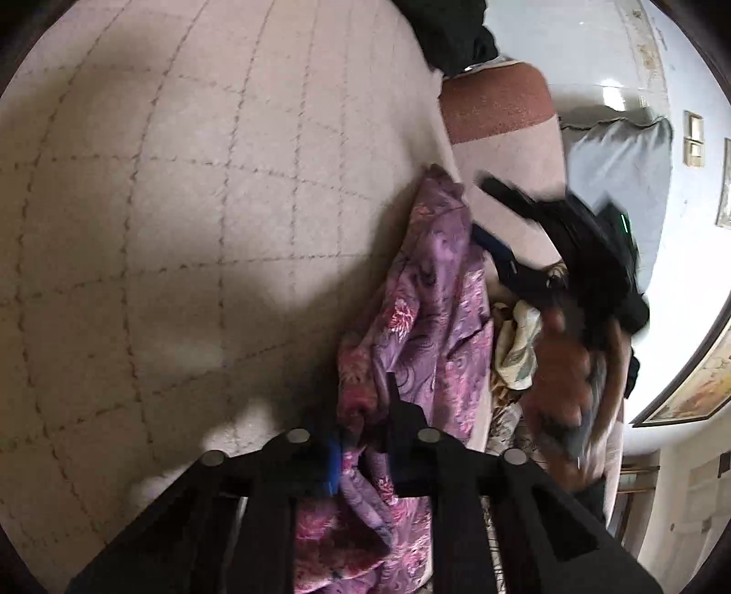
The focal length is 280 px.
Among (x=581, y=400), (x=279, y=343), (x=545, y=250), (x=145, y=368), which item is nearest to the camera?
(x=145, y=368)

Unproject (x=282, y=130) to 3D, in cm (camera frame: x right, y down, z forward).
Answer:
(-3.2, -6.8, 9.1)

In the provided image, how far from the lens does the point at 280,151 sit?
93 millimetres

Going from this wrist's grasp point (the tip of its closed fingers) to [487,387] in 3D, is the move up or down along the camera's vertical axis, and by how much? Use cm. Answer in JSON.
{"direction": "down", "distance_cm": 15.2}

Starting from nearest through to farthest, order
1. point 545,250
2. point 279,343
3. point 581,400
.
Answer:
point 279,343, point 581,400, point 545,250

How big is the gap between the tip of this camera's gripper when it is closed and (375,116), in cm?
15.7

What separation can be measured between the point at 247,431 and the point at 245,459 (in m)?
0.026

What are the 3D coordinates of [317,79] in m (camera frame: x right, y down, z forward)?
(-0.022, -0.108, 0.101)

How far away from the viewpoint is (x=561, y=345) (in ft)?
0.647

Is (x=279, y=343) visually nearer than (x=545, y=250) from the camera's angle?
Yes

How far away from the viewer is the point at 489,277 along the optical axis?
1.817 ft

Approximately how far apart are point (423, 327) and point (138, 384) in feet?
0.473

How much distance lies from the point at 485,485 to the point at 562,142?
0.649 metres

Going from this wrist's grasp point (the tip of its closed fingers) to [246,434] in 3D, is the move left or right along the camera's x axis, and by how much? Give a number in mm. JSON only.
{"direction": "left", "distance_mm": 45}

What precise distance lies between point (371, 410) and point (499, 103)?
1.453 feet

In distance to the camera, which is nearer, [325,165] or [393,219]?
[325,165]

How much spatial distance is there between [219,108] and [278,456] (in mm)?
110

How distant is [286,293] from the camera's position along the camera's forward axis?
0.367 feet

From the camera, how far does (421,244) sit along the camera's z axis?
17.0 centimetres

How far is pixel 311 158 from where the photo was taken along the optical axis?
108 millimetres

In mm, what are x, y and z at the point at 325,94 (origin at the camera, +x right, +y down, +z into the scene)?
(-19, -103, 107)

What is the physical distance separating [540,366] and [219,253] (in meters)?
0.257

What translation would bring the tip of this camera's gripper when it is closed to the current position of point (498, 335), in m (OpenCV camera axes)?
(0.302, 0.029, 0.450)

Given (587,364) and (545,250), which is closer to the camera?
(587,364)

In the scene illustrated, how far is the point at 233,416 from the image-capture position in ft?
0.293

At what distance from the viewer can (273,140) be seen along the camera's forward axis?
0.089 meters

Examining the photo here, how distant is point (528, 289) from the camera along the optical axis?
0.252 m
